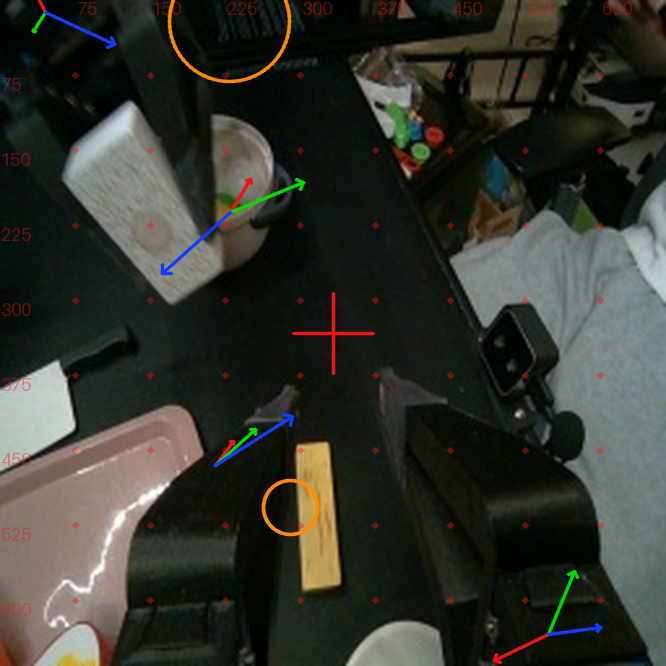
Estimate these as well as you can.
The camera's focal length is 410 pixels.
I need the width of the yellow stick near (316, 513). 2.7 centimetres.
